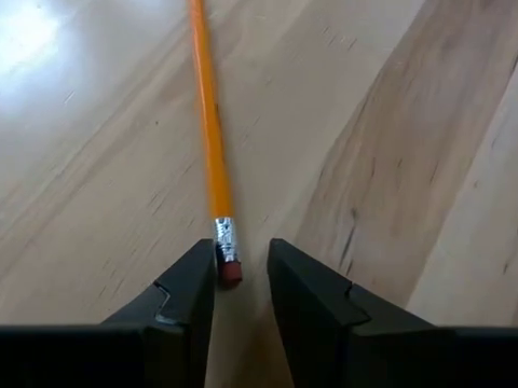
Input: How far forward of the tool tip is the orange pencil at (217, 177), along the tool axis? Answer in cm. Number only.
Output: 1.4
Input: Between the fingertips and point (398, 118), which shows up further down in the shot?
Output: the fingertips
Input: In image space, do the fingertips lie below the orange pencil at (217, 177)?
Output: yes
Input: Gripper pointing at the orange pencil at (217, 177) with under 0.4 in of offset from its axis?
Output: no
